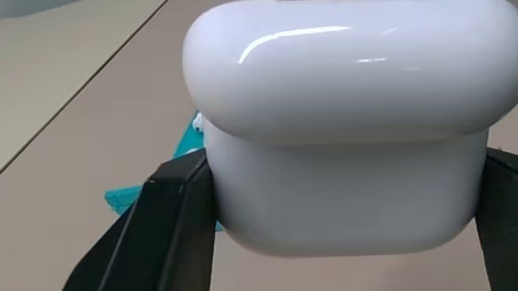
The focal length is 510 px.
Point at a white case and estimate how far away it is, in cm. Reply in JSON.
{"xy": [358, 130], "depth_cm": 7.2}
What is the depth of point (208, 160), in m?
0.089
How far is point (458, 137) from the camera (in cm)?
7.9
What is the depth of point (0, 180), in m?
0.355
